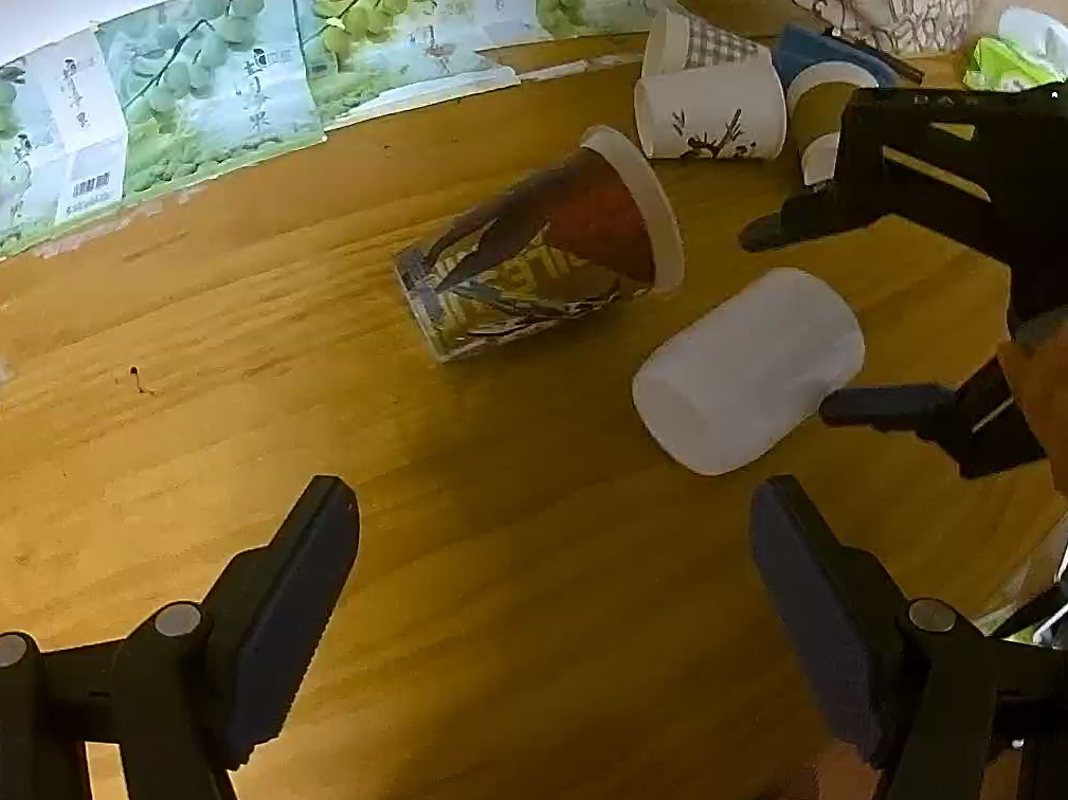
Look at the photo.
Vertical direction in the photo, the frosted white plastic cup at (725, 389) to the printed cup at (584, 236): up.
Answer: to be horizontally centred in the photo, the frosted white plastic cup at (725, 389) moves left.
